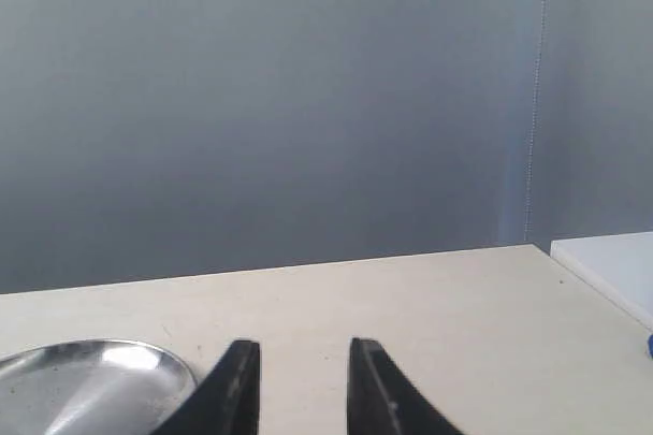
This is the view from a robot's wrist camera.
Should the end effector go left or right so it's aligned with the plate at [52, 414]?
left

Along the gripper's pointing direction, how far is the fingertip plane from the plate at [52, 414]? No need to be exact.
approximately 274 millimeters

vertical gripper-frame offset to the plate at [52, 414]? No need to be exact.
229 millimeters down

